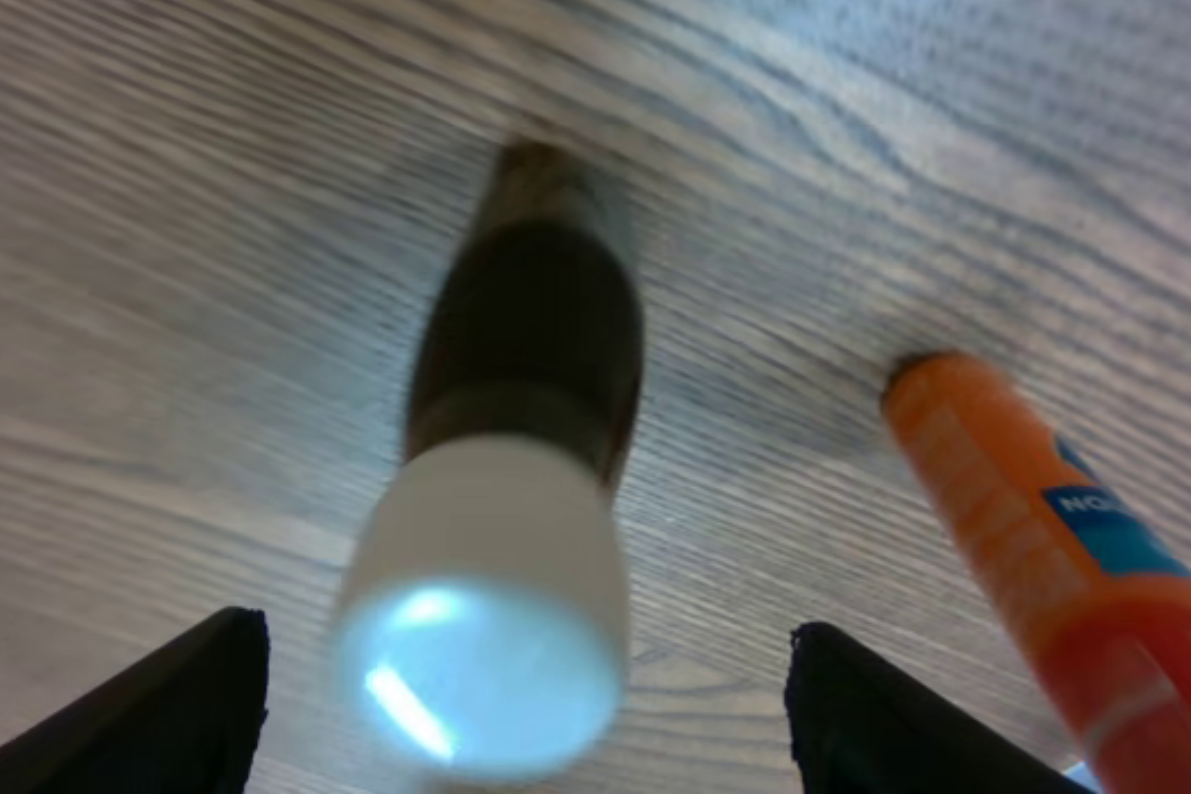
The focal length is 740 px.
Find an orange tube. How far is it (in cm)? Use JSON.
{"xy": [1126, 636], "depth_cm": 10.3}
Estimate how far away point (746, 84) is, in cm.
14.2
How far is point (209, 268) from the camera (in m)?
0.17
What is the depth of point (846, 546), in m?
0.20
